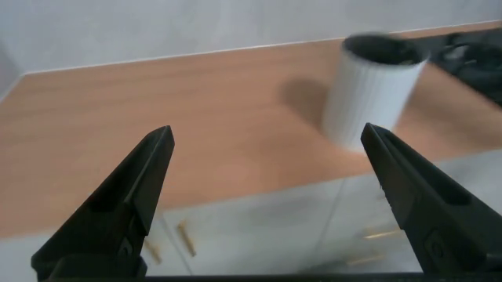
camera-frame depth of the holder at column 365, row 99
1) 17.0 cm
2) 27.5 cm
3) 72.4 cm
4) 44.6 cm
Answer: 4)
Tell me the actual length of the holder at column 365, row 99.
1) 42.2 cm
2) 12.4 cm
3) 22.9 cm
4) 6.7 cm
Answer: 3)
